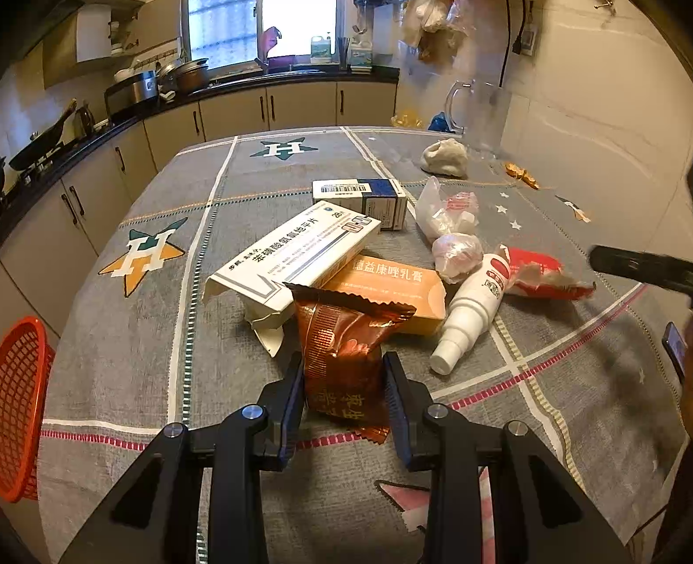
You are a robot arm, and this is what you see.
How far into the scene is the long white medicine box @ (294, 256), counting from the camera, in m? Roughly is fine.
0.15 m
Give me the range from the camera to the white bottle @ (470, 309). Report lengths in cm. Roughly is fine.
14 cm
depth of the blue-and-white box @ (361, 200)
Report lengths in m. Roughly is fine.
0.21 m
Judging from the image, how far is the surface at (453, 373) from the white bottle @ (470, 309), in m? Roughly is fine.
0.04 m
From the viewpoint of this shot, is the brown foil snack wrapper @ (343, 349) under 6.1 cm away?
nope
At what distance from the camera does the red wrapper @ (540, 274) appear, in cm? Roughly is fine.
16 cm
